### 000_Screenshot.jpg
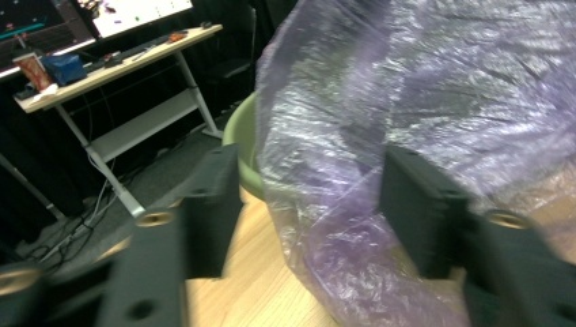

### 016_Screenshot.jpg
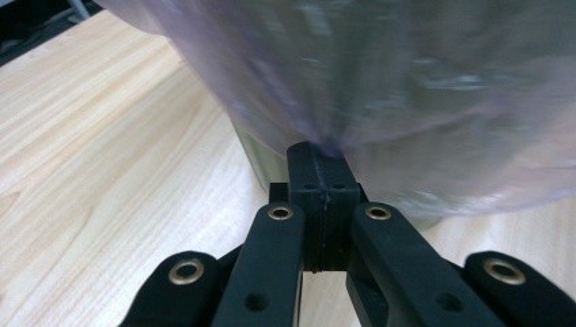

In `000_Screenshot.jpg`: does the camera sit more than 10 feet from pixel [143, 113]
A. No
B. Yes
A.
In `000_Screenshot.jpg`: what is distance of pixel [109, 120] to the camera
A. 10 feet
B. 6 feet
B.
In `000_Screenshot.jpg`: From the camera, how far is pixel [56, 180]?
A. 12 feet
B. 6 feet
B.
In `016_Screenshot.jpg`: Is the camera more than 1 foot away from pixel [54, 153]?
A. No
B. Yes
A.
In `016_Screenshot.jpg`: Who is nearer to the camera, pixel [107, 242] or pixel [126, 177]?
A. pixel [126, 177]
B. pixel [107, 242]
B.
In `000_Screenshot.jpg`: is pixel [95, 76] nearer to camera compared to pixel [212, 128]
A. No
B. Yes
B.
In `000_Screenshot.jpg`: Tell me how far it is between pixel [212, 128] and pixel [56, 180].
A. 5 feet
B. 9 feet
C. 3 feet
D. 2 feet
C.
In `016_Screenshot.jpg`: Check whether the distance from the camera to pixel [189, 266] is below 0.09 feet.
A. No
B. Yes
A.
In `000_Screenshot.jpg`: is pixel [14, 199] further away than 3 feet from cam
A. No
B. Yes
B.
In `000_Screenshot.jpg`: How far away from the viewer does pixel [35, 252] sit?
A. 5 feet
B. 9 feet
A.
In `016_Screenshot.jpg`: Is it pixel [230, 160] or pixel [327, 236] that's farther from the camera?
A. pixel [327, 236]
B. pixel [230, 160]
B.
